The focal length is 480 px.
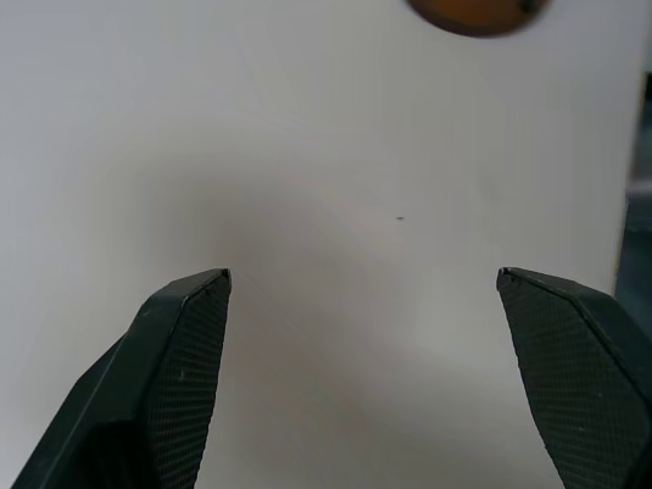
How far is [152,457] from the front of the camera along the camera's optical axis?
6.2cm

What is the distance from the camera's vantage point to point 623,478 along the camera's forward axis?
63mm

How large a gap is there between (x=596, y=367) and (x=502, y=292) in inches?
1.46

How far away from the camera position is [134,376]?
0.207ft

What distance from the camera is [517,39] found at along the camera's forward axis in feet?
0.995

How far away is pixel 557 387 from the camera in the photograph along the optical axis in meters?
0.080

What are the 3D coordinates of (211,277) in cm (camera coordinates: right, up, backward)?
(-2.2, -0.6, -9.3)

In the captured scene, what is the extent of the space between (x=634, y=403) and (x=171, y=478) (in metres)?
0.063

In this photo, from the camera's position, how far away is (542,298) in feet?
0.283

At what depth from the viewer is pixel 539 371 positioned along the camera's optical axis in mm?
86

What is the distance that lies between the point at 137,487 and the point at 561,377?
66 mm

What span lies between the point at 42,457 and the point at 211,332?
0.036m

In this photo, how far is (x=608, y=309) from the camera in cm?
7.5

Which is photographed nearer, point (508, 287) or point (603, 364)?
point (603, 364)

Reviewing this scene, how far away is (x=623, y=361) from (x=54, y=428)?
7.5cm

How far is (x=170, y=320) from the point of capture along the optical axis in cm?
7.2

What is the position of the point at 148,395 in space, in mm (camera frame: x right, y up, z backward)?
(-23, -20, -62)

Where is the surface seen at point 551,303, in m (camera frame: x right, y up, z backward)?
(0.039, -0.010, -0.083)

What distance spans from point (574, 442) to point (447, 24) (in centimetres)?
28.8
